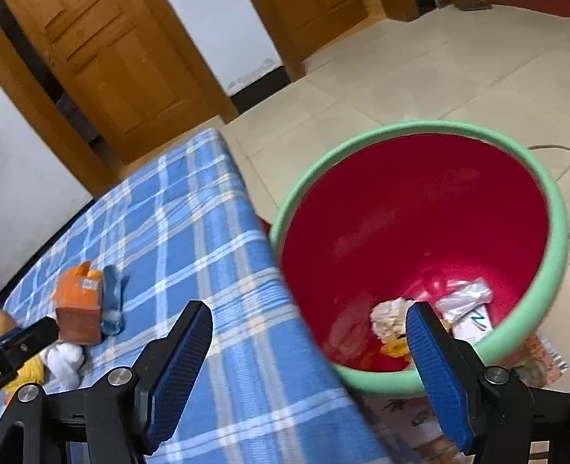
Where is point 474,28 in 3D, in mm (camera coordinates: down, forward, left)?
(-1098, 1426, -1012)

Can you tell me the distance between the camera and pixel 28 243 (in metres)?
1.796

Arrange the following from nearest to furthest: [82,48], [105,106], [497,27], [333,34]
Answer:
1. [497,27]
2. [82,48]
3. [105,106]
4. [333,34]

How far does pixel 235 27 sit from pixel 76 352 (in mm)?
1732

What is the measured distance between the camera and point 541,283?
5.94 inches

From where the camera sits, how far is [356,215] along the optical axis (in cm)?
36.4

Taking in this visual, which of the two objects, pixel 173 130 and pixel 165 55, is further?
pixel 173 130

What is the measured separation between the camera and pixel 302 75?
1.843m

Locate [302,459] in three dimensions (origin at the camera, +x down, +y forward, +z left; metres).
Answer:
(0.120, 0.153, -0.007)

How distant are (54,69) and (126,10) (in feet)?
2.094

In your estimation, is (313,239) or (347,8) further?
(347,8)

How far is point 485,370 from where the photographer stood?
2.82 inches

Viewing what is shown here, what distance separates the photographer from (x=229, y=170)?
375 mm

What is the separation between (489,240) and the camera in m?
0.343

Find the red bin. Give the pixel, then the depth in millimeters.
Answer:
(423, 225), 381 millimeters

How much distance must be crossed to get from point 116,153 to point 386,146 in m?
2.248

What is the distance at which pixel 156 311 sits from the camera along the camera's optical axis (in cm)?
28.2

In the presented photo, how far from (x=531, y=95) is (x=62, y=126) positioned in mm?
2292
